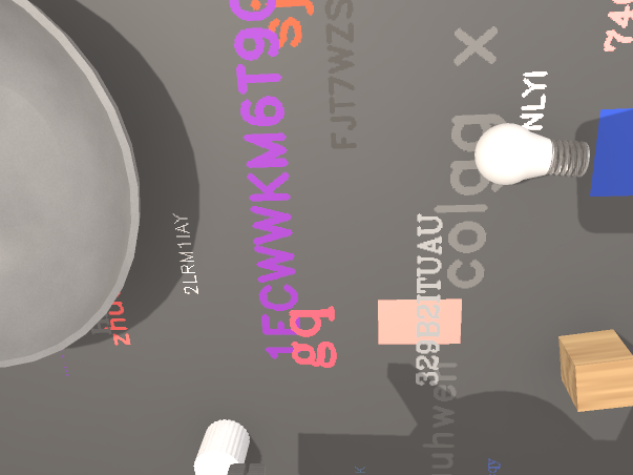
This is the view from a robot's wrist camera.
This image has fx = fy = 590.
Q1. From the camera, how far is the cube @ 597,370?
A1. The cube @ 597,370 appears at a camera distance of 24.9 cm.

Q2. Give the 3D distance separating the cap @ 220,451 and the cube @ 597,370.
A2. The cap @ 220,451 and the cube @ 597,370 are 17.3 cm apart.

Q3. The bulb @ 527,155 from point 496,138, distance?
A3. A straight line from the bulb @ 527,155 to point 496,138 would be 1.3 cm long.

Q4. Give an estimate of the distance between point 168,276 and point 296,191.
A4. Measured in 3D, the distance from point 168,276 to point 296,191 is 7.4 cm.

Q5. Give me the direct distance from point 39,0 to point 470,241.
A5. Going straight from point 39,0 to point 470,241 covers 20.2 cm.

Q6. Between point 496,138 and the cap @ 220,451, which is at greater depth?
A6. Between the cap @ 220,451 and point 496,138, the one that lies farther from the camera is the cap @ 220,451.

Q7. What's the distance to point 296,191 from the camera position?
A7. The z-distance from the camera to point 296,191 is 25.5 cm.

